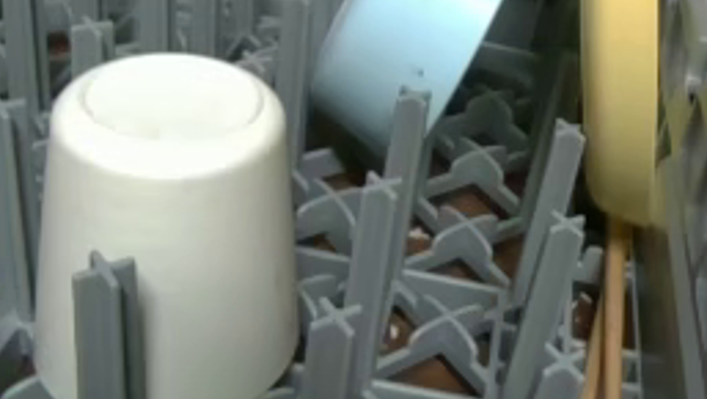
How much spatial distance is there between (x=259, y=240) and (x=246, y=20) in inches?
9.81

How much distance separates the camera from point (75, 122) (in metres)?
0.23

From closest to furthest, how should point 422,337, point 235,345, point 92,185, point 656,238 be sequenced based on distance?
1. point 92,185
2. point 235,345
3. point 422,337
4. point 656,238

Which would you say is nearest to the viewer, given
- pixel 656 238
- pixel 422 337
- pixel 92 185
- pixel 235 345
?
pixel 92 185

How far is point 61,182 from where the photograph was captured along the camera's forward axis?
0.24m

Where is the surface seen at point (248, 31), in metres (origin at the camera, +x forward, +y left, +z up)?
(0.473, 0.051, 0.086)

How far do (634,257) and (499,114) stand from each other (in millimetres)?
108

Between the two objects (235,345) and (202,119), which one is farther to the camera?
(235,345)

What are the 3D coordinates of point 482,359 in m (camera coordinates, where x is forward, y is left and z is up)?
(0.317, -0.046, -0.056)

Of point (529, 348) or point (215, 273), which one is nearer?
point (215, 273)

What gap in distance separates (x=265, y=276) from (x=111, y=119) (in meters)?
0.06

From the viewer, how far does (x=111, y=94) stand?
0.793ft

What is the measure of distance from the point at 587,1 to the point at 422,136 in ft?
0.23

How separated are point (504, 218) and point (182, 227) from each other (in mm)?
186

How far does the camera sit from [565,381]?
0.20m

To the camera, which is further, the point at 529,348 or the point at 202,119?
the point at 529,348

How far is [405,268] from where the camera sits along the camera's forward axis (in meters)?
0.34

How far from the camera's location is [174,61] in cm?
25.8

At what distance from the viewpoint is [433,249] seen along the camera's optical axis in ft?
1.14

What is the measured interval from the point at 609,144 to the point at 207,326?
0.13m

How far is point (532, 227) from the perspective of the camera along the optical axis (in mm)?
306

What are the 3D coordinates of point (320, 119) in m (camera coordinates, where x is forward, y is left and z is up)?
(0.395, 0.013, 0.035)

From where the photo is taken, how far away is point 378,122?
13.17 inches
